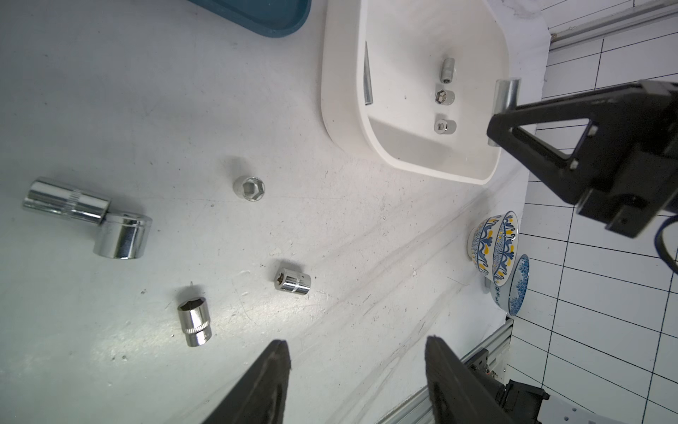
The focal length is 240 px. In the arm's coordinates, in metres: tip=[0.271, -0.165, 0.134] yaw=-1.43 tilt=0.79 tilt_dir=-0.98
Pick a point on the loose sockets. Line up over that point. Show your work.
Loose sockets: pixel (293, 280)
Where the gripper would land: (244, 264)
Offset right in the image ≈ 0.033 m
Offset up in the image ≈ -0.017 m
Image right, in the arm's axes = (cos(yaw), sin(yaw)) = (cos(-1.43), sin(-1.43)) = (0.140, -0.990)
Image up, in the arm's axes = (-sin(yaw), cos(yaw)) = (0.990, 0.140)
Move = offset right × image right + offset up × image up = 0.033 × (0.140, -0.990) + (-0.017) × (0.990, 0.140) = (-0.012, -0.035) m
Goal = tip + move = (0.271, -0.165) + (-0.012, -0.035) = (0.259, -0.200) m
Distance to move = √((-0.012)² + (-0.035)²) = 0.037 m
Lined up before the move (within 0.02 m)? 0.037 ≥ 0.02, so no
